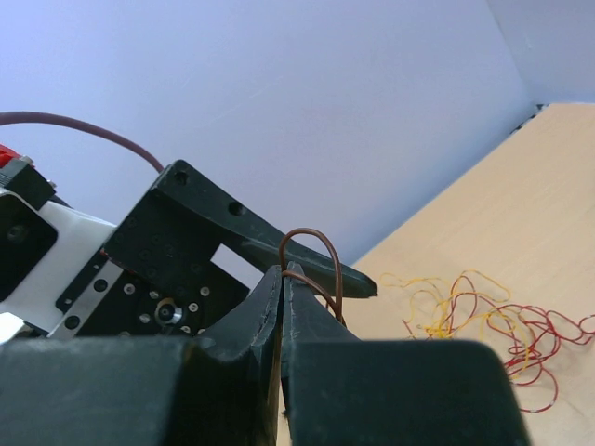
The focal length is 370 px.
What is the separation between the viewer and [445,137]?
24.46 inches

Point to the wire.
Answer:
(317, 248)

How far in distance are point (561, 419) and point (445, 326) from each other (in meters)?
0.14

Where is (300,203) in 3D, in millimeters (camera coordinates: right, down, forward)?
(2, -38, 615)

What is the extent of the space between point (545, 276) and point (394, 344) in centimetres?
41.5

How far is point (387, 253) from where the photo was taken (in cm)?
57.6

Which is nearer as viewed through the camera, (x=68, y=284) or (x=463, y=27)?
(x=68, y=284)

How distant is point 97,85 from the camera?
1.664 feet

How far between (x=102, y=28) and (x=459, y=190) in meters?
0.56

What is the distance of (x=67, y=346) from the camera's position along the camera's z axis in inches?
1.34

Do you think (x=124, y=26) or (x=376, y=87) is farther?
(x=376, y=87)

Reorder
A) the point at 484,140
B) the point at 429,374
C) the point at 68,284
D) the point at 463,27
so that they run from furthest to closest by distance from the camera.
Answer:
the point at 484,140, the point at 463,27, the point at 68,284, the point at 429,374

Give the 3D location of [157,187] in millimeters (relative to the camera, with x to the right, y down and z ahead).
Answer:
(-71, -19, 184)

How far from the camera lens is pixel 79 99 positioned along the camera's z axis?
508 millimetres

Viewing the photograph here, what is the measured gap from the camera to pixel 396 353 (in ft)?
0.11

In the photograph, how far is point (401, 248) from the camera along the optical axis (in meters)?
0.56

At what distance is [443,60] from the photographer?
22.88 inches

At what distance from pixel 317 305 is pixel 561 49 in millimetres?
615
